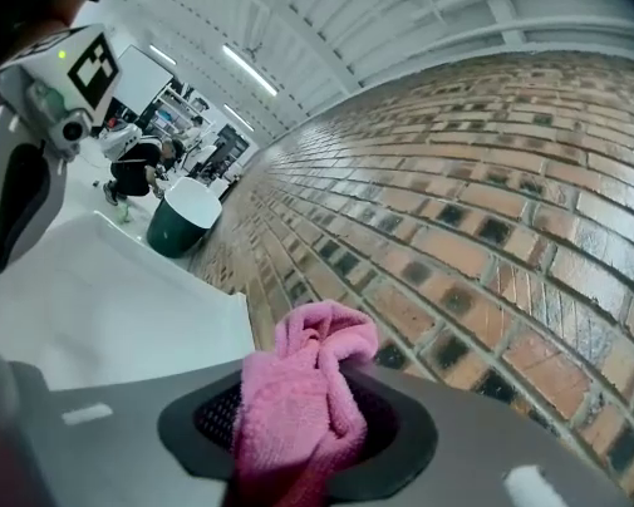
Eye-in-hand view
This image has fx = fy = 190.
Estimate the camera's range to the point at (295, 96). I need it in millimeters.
around 2971 millimeters
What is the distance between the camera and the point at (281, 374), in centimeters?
around 7.3 centimeters
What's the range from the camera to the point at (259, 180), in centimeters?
around 191.6 centimeters
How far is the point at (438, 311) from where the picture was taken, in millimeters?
around 227 millimeters
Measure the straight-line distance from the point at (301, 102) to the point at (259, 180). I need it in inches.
around 93.4 inches
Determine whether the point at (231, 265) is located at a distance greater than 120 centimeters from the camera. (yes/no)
no
